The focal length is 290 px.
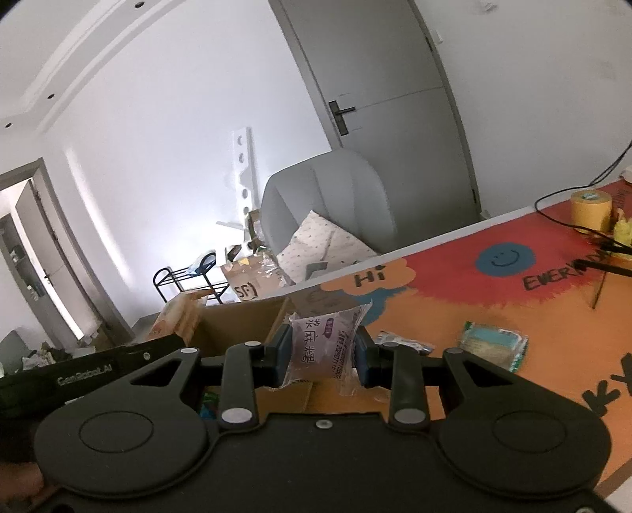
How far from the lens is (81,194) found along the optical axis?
77.42 inches

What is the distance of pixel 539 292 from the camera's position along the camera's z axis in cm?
29.2

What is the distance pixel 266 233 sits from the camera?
1067mm

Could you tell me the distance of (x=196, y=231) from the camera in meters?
2.067

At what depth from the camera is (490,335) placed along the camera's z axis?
0.253 metres

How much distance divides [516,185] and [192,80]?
209.9 cm

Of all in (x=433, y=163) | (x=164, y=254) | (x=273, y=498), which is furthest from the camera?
(x=164, y=254)

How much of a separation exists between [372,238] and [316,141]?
1029 millimetres

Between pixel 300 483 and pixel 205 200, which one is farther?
pixel 205 200

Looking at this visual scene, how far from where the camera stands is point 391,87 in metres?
1.589

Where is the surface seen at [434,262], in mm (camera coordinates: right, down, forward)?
(175, 2, 448)

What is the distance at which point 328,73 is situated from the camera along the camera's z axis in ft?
5.148

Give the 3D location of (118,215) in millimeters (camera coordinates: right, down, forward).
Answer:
(-1749, -393, 2053)

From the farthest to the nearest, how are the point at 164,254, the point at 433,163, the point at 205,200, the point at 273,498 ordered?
the point at 164,254
the point at 205,200
the point at 433,163
the point at 273,498

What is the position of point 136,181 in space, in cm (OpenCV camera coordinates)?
(-147.7, -62.6, 192.0)

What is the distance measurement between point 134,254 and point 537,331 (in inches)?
107.15

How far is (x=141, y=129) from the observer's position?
68.59 inches

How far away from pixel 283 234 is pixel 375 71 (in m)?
1.272

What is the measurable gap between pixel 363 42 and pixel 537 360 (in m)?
1.920

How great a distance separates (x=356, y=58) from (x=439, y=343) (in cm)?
182.0

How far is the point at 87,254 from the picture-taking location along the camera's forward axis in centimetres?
209.3

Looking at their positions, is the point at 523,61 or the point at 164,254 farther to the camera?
the point at 164,254

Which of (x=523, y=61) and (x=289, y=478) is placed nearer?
(x=289, y=478)
